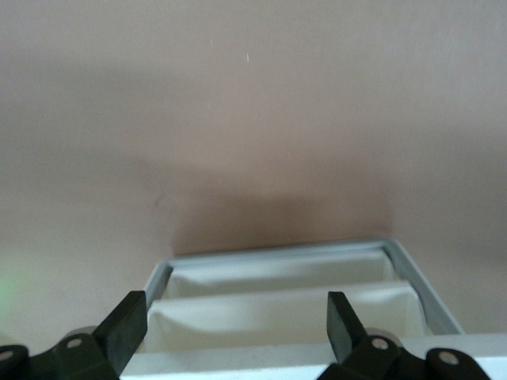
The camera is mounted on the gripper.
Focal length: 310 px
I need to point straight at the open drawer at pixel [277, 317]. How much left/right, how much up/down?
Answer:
Jog 3.1 cm right and 6.8 cm down.
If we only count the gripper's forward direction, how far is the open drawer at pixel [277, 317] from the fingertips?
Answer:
Approximately 12.5 cm.
